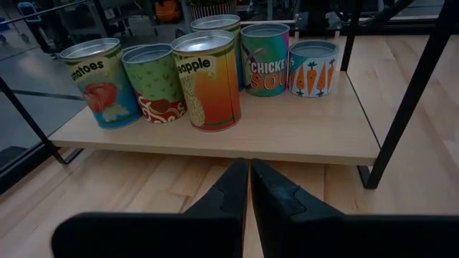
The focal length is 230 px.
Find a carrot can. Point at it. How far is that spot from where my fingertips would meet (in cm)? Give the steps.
Where the fingertips would meet: pixel (252, 171), depth: about 11.0 cm
Carrot can: pixel (313, 53), depth: about 30.7 cm
Forward = object depth - fingertip depth = 30.7 - 11.0 = 19.7 cm
Right of the fingertips: about 9.9 cm
Down from the fingertips: about -12.3 cm
Straight-line distance = sqrt(forward^2 + right^2 + down^2) = sqrt(19.7^2 + 9.9^2 + (-12.3)^2) = 25.2 cm
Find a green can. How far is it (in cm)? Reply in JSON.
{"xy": [148, 61], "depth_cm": 25.8}
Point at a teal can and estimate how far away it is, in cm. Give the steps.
Position in the image: (263, 36)
Edges: (265, 24), (265, 96)
Size in the image = 96 - 24 = 72 px
Actual size: about 9.4 cm
Depth = focal length * actual size / size in the image = 230 * 9.4 / 72 = 30.0 cm
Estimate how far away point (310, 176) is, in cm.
26.6
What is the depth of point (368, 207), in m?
0.227
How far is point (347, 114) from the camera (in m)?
0.278
